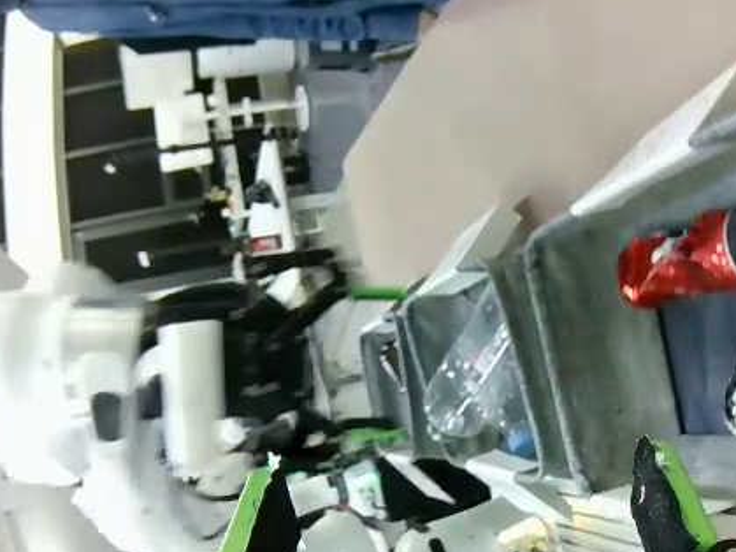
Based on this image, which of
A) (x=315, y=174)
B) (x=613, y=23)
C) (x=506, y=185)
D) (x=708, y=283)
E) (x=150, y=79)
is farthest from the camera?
(x=150, y=79)

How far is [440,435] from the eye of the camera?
0.790m

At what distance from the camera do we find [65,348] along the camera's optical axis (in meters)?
0.352

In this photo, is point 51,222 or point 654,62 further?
point 51,222

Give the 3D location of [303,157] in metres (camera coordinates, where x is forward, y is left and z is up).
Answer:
(4.867, 0.511, 0.915)

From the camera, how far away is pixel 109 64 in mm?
5770

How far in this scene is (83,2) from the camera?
703 millimetres

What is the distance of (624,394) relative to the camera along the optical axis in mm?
501

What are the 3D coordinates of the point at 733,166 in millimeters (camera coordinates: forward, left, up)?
(354, -229, 74)

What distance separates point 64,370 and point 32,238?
5496mm

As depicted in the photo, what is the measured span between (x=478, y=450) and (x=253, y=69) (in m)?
5.230

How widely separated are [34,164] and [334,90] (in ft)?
9.687

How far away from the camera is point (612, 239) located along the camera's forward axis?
499mm

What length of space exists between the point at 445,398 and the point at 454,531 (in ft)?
1.359

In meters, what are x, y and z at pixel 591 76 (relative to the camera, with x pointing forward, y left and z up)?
(0.522, -0.193, 0.179)

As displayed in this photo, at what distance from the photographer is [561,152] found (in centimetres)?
58.9

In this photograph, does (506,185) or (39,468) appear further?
(506,185)

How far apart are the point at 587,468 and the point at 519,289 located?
6.79 inches

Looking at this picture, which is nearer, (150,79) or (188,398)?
(188,398)

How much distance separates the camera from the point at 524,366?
0.549 metres

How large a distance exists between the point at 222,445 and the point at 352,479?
1.832 meters

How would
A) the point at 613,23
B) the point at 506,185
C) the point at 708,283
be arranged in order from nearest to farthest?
the point at 708,283 → the point at 613,23 → the point at 506,185

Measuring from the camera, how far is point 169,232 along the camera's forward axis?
19.306 ft
